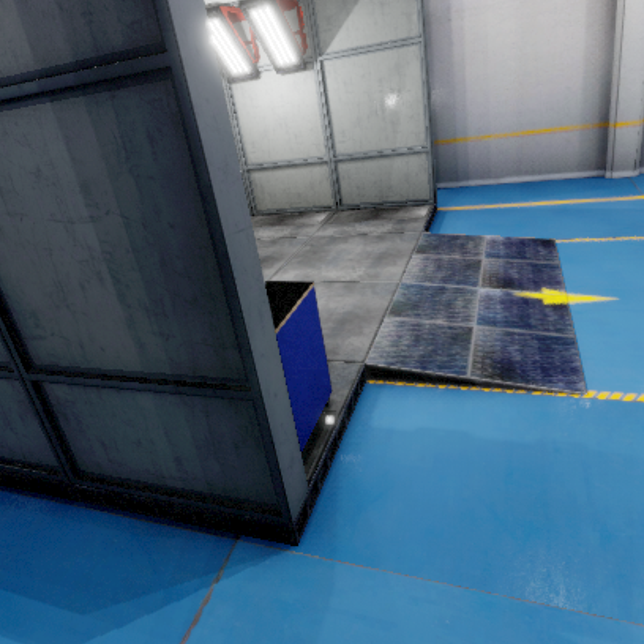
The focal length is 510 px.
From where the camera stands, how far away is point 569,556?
10.8 ft

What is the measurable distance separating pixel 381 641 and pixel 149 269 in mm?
2503

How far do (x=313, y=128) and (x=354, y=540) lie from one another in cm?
826

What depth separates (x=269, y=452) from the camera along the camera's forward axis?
3.26 m

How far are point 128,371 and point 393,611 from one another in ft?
7.31

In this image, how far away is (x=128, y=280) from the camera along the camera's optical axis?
301cm

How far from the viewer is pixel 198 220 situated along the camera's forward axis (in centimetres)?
264

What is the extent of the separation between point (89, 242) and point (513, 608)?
3.27 meters

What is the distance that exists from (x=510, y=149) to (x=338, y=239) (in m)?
4.79

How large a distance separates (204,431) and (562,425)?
9.51 feet

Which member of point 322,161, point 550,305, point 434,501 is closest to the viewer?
point 434,501

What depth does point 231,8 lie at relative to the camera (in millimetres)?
8517

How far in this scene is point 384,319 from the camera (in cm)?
593

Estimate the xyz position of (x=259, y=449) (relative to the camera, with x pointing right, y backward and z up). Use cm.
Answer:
(-41, -336, -82)

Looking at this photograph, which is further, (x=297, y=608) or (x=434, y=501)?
(x=434, y=501)

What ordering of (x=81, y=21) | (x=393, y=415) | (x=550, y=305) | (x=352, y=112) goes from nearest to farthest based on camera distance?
(x=81, y=21), (x=393, y=415), (x=550, y=305), (x=352, y=112)

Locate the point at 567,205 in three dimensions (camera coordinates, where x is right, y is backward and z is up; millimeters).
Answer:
(4414, -9115, 2121)

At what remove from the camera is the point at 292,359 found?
3721mm

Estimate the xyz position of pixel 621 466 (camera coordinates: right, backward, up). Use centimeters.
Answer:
(218, -384, -104)

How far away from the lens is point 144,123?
8.09ft

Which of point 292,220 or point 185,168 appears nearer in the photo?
point 185,168

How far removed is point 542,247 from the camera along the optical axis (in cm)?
756

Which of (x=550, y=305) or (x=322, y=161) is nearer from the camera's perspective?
(x=550, y=305)
